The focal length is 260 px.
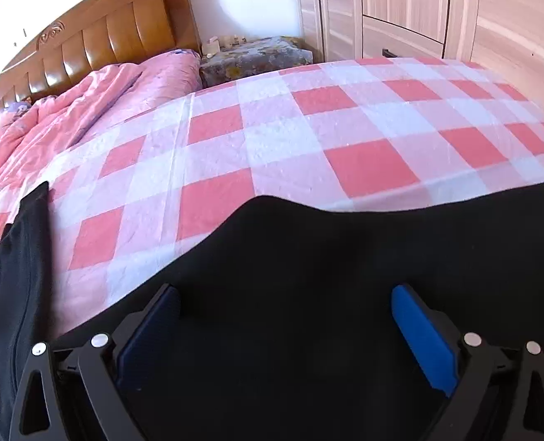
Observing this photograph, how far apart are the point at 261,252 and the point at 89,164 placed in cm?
27.6

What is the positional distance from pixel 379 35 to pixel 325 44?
1.654 ft

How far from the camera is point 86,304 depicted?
0.455 ft

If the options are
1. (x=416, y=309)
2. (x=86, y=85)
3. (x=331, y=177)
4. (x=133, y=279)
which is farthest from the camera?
(x=86, y=85)

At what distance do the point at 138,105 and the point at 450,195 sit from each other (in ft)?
2.627

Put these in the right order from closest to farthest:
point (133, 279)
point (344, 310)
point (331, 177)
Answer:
1. point (344, 310)
2. point (133, 279)
3. point (331, 177)

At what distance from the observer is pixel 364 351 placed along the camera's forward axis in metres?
0.097

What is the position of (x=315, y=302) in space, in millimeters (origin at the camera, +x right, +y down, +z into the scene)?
(19, 37, 108)

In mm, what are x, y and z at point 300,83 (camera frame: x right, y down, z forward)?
(32, -162, 268)

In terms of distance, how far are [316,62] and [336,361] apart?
1.467m

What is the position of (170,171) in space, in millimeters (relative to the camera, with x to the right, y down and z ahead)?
(-88, -42, 206)

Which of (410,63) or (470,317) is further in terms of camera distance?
(410,63)

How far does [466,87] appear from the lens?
23.6 centimetres

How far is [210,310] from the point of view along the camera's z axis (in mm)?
110

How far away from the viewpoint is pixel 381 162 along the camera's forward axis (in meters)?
0.172

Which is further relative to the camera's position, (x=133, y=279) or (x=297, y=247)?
(x=133, y=279)

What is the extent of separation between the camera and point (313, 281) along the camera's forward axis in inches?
4.37

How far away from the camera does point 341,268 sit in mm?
114

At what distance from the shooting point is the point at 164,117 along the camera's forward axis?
0.900 ft

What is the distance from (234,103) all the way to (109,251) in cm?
19.7

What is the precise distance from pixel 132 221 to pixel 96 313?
3.03 inches

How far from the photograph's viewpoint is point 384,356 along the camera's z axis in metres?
0.094

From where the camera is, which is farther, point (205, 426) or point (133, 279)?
point (133, 279)
